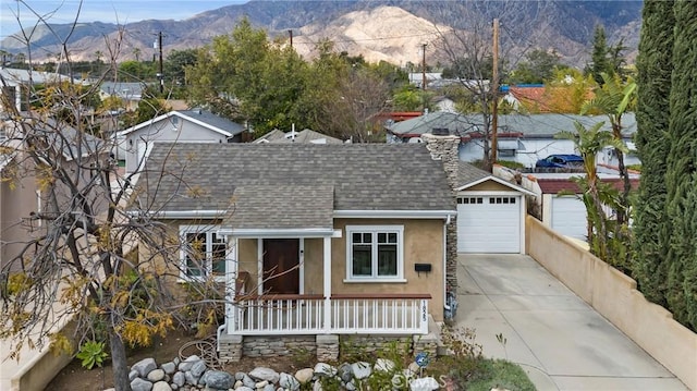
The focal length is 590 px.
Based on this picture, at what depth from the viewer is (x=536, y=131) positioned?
114 ft

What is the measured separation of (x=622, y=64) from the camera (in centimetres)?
6838

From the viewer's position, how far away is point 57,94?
8.48 metres

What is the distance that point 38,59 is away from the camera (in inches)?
435

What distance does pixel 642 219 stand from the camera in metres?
12.0

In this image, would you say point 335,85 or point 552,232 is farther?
point 335,85

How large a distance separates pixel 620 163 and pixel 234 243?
34.2 feet

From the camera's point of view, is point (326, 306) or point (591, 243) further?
point (591, 243)

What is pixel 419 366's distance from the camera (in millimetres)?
10648

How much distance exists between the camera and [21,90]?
8.77 meters

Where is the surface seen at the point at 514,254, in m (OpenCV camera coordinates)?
(5.64, 2.00, 20.11)

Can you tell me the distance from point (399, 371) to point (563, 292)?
760 centimetres

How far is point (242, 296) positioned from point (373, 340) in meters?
3.11

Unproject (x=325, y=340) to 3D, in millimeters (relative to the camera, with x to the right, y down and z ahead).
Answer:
(-447, 2767, 11312)

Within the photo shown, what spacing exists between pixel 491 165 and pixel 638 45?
14.6 metres

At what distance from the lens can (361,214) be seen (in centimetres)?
1246

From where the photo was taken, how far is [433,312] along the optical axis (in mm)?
12875

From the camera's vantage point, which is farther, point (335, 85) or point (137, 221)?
point (335, 85)

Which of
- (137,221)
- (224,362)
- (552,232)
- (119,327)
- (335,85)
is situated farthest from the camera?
(335,85)

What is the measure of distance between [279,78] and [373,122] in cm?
727

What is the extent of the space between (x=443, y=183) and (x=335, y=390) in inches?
210

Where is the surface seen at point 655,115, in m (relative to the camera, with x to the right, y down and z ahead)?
(5.97, -1.55, 11.54)

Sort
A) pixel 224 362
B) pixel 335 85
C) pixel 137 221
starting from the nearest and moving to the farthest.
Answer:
pixel 137 221
pixel 224 362
pixel 335 85
